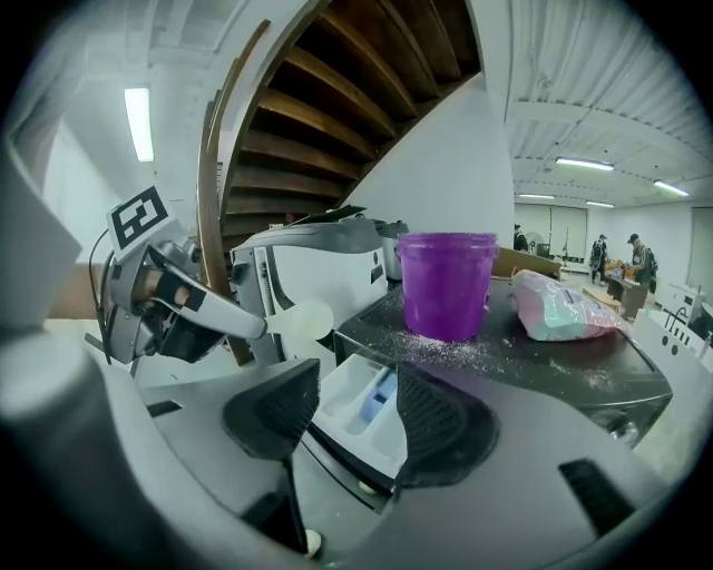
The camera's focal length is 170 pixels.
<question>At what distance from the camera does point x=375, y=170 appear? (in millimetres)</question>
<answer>1559</answer>
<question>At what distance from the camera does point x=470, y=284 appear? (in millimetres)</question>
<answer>206</answer>
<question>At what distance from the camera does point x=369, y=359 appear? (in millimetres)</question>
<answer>279</answer>
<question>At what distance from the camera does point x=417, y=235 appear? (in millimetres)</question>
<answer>222</answer>
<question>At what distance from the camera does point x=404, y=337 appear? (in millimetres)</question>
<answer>261</answer>
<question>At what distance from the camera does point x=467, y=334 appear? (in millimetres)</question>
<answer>235</answer>
